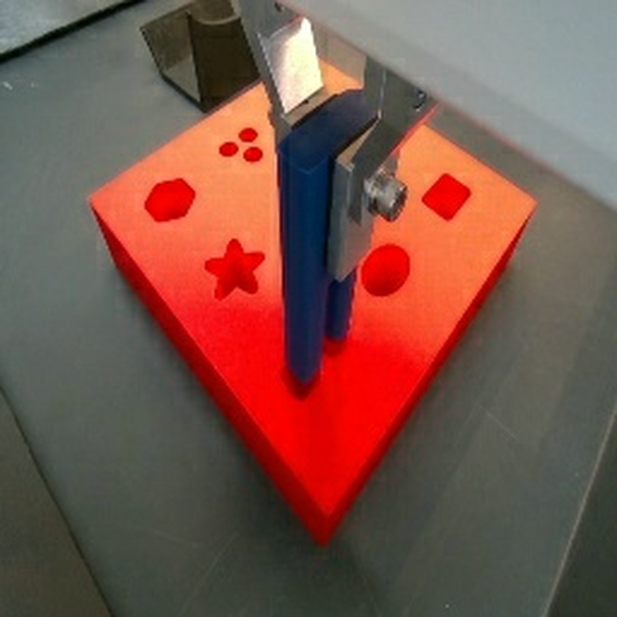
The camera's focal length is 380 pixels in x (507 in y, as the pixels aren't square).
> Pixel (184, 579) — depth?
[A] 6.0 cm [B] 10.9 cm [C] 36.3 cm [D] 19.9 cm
D
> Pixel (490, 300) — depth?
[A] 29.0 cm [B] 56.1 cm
A
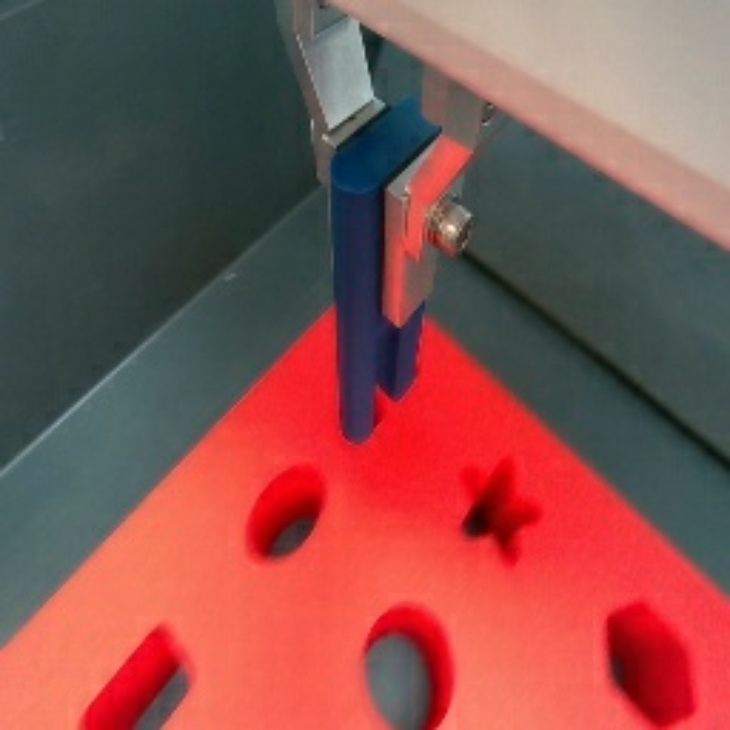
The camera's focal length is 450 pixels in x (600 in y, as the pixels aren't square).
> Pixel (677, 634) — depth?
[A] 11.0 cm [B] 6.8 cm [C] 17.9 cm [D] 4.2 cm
C
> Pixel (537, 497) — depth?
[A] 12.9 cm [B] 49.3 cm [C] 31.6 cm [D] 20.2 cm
D
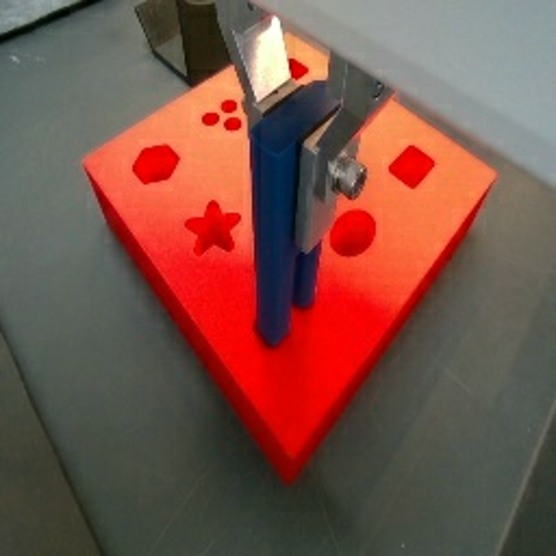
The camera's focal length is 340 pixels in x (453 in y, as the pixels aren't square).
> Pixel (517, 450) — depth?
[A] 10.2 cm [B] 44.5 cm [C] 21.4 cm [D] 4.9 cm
C
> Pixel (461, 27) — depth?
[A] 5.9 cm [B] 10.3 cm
A
